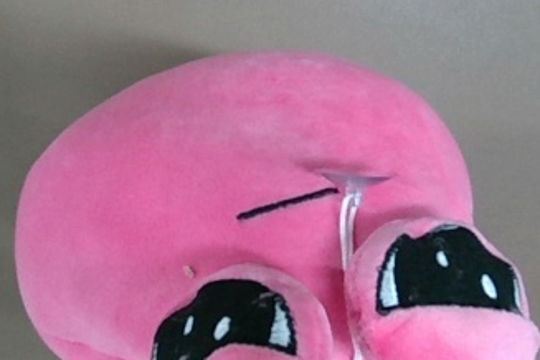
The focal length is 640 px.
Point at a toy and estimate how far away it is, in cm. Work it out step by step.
Location: (248, 240)
Edge pixels: (22, 290), (472, 216)
Span in the image = sqrt((472 - 22)**2 + (290 - 216)**2) = 456 px
Real span ~ 15.3 cm
Depth = focal length * real span / span in the image = 640 * 15.3 / 456 = 21.5 cm
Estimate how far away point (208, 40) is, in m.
0.474
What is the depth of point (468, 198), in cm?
22.2
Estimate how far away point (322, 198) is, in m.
0.199
